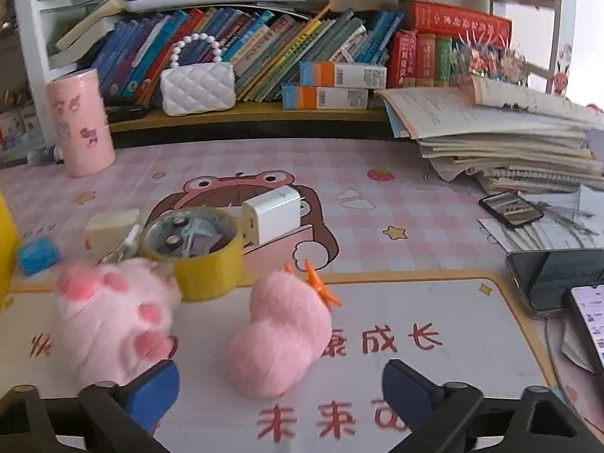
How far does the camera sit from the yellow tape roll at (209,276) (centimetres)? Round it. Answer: 29 cm
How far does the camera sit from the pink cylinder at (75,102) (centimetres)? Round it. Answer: 44 cm
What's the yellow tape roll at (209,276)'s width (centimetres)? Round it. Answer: 8 cm
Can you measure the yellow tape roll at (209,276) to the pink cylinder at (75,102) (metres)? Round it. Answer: 0.38 m
